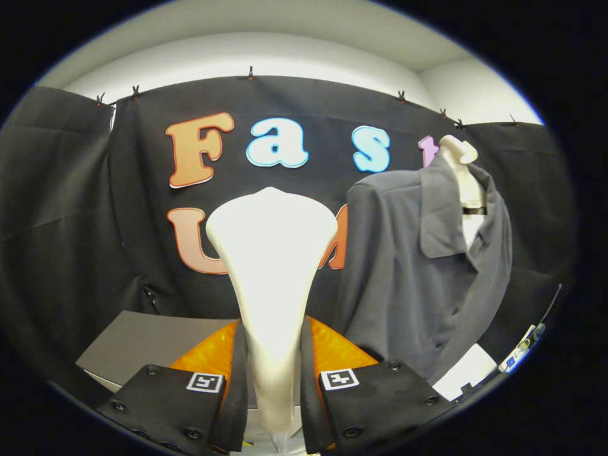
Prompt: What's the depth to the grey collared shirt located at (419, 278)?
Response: 25.3 centimeters

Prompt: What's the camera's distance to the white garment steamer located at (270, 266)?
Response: 12.5 centimeters

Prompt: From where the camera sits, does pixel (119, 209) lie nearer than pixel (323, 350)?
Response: no

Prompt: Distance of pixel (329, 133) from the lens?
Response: 82.1 centimeters

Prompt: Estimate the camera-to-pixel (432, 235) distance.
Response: 25.0 centimeters

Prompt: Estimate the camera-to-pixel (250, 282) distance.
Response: 12.2 centimeters

